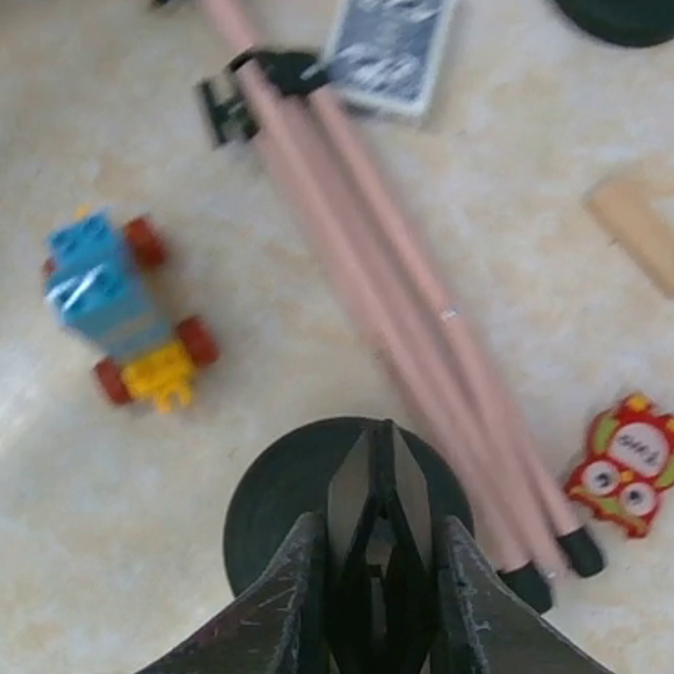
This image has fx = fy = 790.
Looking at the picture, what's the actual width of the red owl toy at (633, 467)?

5.0 centimetres.

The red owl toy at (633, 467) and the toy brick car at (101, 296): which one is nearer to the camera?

The toy brick car.

